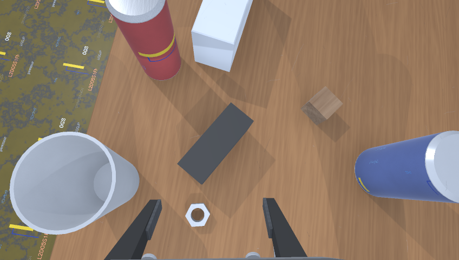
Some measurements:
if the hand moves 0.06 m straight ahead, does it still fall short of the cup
Yes

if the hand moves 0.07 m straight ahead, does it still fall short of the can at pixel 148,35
Yes

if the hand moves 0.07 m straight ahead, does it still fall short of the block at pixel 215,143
Yes

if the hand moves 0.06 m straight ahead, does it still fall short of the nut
Yes

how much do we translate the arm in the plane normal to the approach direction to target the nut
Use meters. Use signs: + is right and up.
[-0.030, -0.126]

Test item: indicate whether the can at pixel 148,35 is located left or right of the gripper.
left

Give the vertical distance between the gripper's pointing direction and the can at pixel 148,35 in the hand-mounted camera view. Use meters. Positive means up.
+0.083

